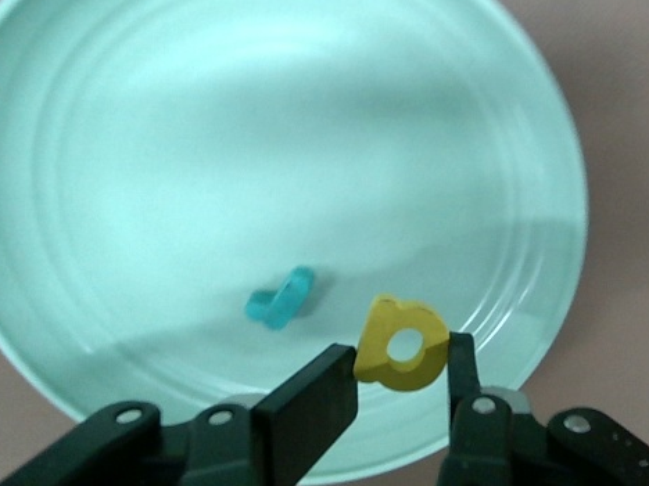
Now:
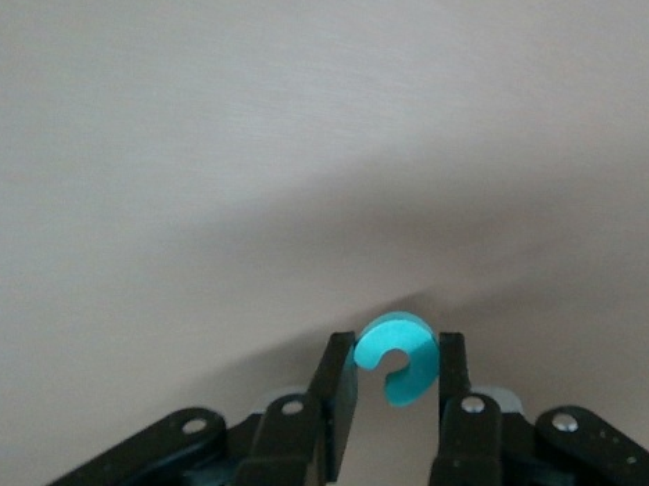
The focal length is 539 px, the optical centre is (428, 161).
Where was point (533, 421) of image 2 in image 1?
on the gripper
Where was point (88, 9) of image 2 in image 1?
out of view
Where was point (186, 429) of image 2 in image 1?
on the gripper
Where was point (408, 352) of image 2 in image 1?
moved
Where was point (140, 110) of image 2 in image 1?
out of view
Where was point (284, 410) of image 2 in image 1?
on the gripper
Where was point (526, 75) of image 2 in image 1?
out of view
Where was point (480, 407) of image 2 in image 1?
on the gripper
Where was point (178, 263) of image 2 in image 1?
out of view
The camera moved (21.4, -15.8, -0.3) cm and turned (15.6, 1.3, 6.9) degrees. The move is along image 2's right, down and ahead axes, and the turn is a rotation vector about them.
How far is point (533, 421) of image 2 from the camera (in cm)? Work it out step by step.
Match in image 1: it moves with the camera, so can't triangulate
Depth by eye ≈ 20.7 cm
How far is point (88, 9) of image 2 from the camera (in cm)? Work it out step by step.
Match in image 1: out of view, so can't triangulate
Depth by eye ≈ 19.1 cm
